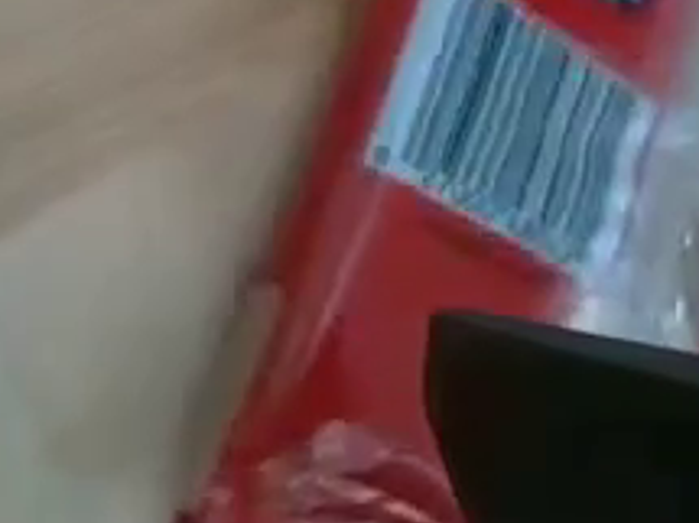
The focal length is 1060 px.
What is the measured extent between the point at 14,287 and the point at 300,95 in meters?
0.06

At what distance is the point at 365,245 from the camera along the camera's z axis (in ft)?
0.47

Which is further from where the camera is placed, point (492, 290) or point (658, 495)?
point (492, 290)

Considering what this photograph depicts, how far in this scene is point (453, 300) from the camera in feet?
0.49

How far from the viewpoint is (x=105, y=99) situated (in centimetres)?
13.7

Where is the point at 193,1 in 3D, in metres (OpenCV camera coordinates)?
(-0.022, -0.037, 0.147)

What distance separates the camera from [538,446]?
0.291ft

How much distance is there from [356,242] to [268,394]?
2.3 centimetres

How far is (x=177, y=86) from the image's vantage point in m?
0.14

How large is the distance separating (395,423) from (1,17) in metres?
0.07

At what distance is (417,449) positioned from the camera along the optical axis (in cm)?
14.9

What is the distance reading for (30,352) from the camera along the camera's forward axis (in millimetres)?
130

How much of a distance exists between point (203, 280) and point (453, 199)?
36 millimetres

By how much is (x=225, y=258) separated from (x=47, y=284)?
29mm

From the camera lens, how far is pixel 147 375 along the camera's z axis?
142mm

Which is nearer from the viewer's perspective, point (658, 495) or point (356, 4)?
point (658, 495)

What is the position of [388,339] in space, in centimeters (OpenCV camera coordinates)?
(0.4, 1.0, 14.5)

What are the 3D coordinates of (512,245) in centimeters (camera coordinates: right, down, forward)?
(2.1, -0.3, 15.6)

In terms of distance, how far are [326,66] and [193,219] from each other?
3.4 centimetres

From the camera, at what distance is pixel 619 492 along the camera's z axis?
0.259 feet
